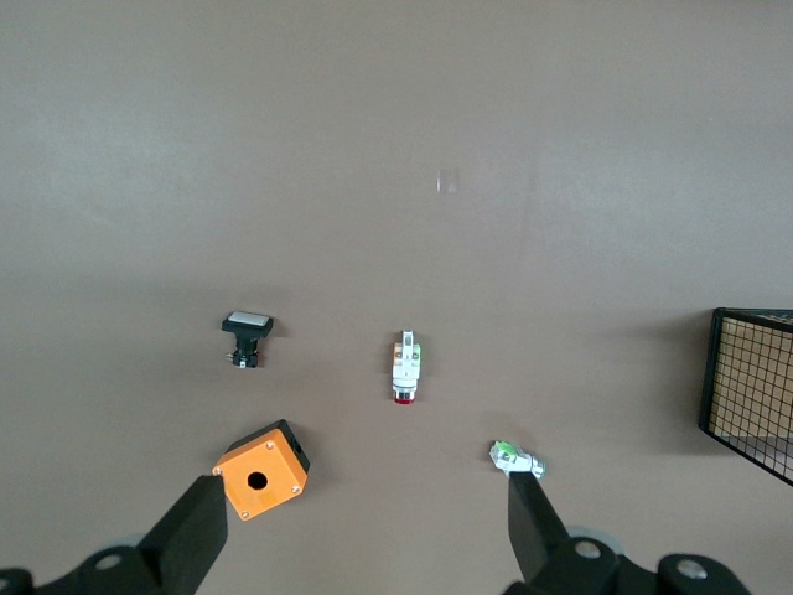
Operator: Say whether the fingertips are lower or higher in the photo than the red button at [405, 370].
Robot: Lower
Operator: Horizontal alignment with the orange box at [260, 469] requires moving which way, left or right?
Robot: left
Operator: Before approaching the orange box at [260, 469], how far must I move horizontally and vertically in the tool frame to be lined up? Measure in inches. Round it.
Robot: left: 6, down: 6
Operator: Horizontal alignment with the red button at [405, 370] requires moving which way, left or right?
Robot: right
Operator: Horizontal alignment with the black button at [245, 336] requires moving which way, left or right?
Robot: left
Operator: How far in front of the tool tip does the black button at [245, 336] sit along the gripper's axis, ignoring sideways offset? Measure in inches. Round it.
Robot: 15
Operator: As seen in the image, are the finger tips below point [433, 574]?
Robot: No
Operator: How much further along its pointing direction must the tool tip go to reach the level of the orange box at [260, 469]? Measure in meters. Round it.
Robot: 0.35
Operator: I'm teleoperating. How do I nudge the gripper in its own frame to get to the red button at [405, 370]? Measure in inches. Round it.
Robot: right: 1, down: 2, forward: 15
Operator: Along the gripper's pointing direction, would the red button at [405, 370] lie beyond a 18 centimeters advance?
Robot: Yes
